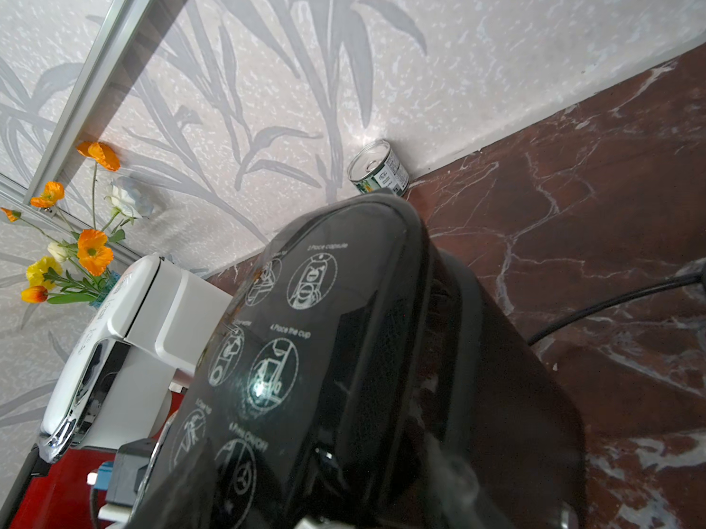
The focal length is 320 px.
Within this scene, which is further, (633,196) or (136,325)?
(633,196)

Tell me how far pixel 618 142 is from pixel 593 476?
0.931 ft

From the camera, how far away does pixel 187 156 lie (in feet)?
1.826

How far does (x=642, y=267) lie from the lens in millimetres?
281

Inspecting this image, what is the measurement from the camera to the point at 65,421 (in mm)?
240

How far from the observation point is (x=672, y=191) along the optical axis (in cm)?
29.8

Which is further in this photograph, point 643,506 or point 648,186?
point 648,186

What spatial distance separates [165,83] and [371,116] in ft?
1.028

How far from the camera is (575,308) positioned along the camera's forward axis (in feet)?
0.959

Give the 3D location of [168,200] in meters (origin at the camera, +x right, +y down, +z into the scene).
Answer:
(-0.400, -0.128, 0.651)

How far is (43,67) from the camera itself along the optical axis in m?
0.443

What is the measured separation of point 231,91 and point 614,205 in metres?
0.475

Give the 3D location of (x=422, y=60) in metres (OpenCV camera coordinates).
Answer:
(0.083, -0.235, 0.414)

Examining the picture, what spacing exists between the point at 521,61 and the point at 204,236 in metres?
0.664

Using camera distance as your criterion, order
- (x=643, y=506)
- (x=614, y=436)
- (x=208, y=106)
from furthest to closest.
(x=208, y=106) > (x=614, y=436) > (x=643, y=506)

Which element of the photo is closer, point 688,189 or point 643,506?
point 643,506

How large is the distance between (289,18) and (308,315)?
1.327 ft

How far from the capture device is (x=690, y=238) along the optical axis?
274mm

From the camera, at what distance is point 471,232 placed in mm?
391

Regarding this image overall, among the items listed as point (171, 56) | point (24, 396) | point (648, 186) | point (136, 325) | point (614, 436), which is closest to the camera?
point (614, 436)

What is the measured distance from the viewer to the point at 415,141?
19.53 inches

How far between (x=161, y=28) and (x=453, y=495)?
54.4cm

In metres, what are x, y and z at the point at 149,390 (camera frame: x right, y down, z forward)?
(-0.198, 0.115, 0.288)
